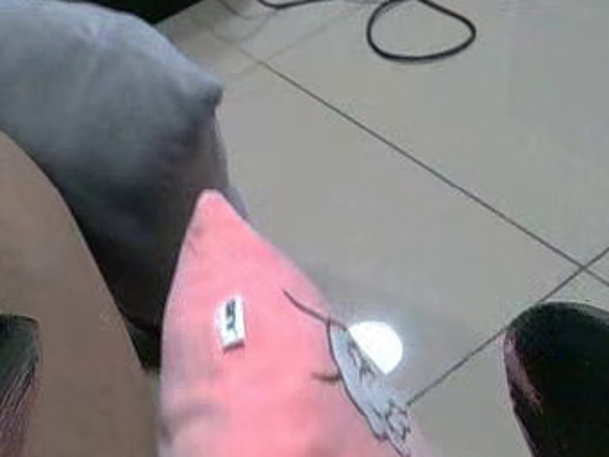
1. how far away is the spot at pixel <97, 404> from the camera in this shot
29.5 cm
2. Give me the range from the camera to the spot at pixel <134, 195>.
47.6 cm
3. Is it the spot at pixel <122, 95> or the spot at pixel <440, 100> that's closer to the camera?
The spot at pixel <122, 95>
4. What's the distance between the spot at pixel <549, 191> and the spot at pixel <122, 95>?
56.3 cm
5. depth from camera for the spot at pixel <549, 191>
86.1 cm
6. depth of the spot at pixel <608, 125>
91.9 cm
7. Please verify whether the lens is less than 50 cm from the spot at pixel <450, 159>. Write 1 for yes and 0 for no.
0
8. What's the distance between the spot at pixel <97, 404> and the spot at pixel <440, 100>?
76.8 cm
